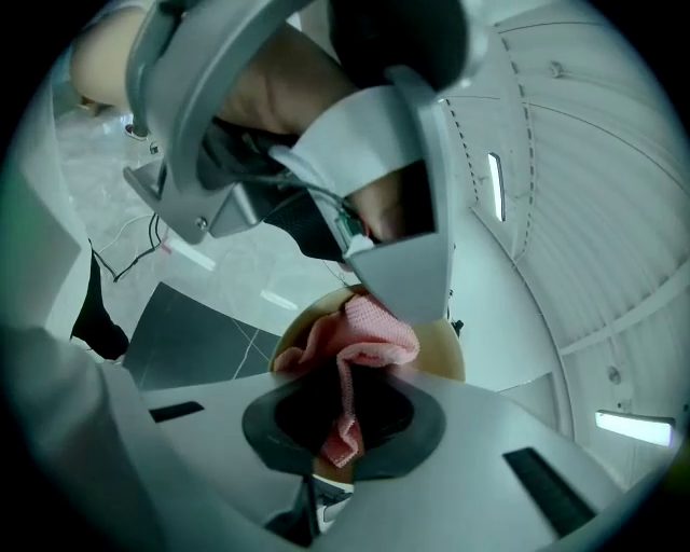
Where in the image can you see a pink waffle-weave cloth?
(364, 336)

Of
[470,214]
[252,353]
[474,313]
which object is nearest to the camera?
[252,353]

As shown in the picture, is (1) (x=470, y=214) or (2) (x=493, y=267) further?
(1) (x=470, y=214)

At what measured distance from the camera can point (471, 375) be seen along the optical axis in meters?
2.068

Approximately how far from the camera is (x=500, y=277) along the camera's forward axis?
2462 mm

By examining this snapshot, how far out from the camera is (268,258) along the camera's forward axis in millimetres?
1373

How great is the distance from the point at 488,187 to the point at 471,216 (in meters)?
1.039

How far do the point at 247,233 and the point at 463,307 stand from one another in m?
3.514

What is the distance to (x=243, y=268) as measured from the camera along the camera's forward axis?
3.683 feet

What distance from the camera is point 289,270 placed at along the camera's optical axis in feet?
5.048

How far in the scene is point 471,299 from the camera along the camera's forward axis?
266.7cm

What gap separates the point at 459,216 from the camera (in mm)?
3565

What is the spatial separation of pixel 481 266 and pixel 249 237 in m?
3.889

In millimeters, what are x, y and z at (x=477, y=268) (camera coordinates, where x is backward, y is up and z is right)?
(-2832, 153, 2634)

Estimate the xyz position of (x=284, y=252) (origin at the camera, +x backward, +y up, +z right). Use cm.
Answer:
(-154.9, 23.6, -64.3)

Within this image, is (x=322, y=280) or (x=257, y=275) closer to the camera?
(x=257, y=275)

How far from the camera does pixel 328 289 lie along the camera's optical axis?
75.91 inches

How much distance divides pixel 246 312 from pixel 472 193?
4902 mm
